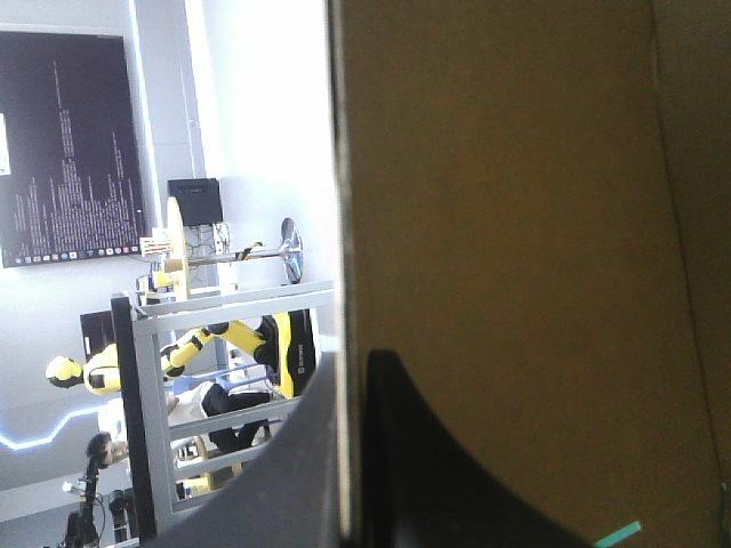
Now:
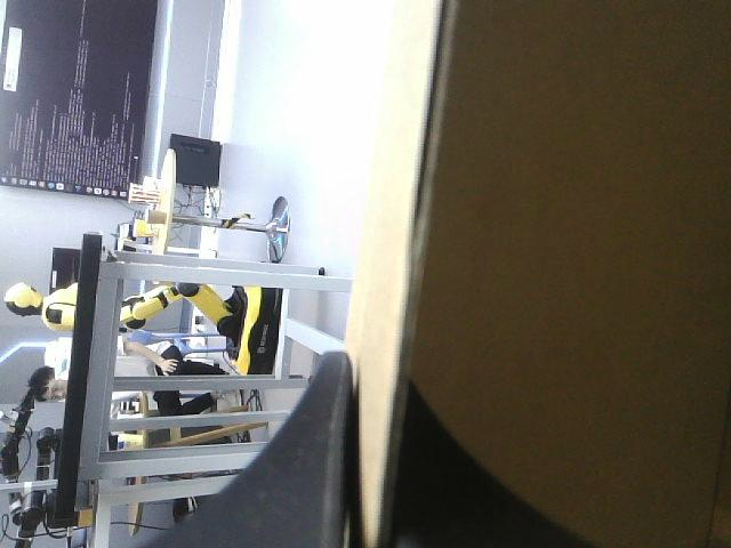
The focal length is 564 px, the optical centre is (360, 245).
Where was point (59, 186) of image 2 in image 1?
[72, 255]
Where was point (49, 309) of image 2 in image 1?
[91, 376]
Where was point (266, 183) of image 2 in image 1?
[269, 208]
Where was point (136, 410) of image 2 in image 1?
[195, 454]
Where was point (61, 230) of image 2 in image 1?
[83, 296]
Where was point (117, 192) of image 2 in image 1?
[128, 248]
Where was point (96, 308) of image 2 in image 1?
[138, 366]
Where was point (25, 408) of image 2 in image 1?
[91, 475]
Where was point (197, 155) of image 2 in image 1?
[197, 196]
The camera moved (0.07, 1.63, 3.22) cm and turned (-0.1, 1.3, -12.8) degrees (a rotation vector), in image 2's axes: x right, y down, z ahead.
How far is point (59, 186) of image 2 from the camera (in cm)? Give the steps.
Match in image 1: (72, 255)
Lens distortion: small
With the camera's turn undone = (72, 255) rotated by (0.1, -1.3, 12.8) degrees = (61, 188)
Shift in x = 61 − 59 = 2 px, too small to triangulate
Estimated depth ≈ 495.7 cm
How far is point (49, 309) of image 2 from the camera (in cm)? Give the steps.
Match in image 1: (91, 376)
Lens distortion: small
With the camera's turn undone = (91, 376) rotated by (0.1, -1.3, 12.8) degrees = (53, 312)
Shift in x = 53 − 49 = 4 px, too small to triangulate
Estimated depth ≈ 335.7 cm
